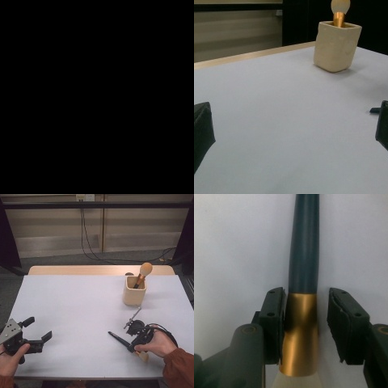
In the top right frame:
Could you check which is nearer to the camera, the spot at pixel (343,153) or the cup at pixel (337,46)?
the spot at pixel (343,153)
What's the distance to the spot at pixel (246,9) from the camera position?
114.5 cm
Am I right that the spot at pixel (315,78) is closer to the camera than the spot at pixel (275,111), or not?
no
So how far away from us is the spot at pixel (342,42) in this picture?
40.4 cm
Estimate the true distance between the spot at pixel (343,153) and the spot at pixel (315,78).
21.3 cm
Is it the spot at pixel (229,149) or the spot at pixel (203,30) that's closer to the camera?
the spot at pixel (229,149)
How far apart are the cup at pixel (337,46) and the spot at pixel (275,111) in real space, point to point?
22.7 cm
